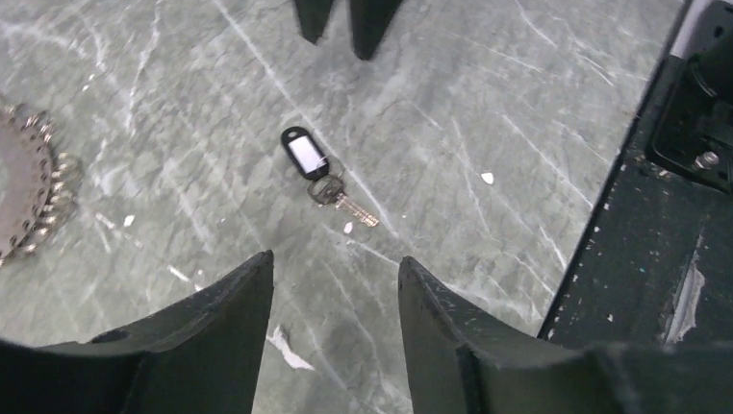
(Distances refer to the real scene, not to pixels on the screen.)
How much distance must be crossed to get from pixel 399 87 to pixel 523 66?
0.11 metres

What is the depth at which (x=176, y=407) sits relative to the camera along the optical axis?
6.5cm

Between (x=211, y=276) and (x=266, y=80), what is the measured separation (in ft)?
0.52

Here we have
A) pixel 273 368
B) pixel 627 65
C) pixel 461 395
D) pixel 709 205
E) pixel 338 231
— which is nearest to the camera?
pixel 461 395

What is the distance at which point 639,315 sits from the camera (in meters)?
0.26

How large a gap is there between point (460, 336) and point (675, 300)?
0.854 feet

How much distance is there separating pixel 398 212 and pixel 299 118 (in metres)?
0.10

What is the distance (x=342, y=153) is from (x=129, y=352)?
0.806 feet

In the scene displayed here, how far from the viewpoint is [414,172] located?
0.968 ft

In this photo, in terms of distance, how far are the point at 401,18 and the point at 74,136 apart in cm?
27.2

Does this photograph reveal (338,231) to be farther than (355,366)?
Yes

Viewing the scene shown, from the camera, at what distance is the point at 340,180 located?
28.7cm

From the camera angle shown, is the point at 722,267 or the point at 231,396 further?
the point at 722,267

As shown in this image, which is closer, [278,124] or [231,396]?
[231,396]

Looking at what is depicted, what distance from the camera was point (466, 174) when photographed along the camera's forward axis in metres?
0.30

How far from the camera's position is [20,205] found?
0.842 feet

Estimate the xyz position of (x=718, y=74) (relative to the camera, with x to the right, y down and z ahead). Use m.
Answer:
(0.263, -0.099, 0.319)

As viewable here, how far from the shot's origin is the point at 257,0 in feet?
1.17

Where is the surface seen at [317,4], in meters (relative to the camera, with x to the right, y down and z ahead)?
(-0.024, -0.098, 0.200)

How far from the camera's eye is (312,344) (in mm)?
240

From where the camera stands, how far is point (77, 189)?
269 mm

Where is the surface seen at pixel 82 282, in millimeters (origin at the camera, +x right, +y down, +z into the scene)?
(-173, 46, 244)

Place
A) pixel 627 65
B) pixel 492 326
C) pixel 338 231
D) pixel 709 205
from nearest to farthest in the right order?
pixel 492 326 → pixel 338 231 → pixel 709 205 → pixel 627 65
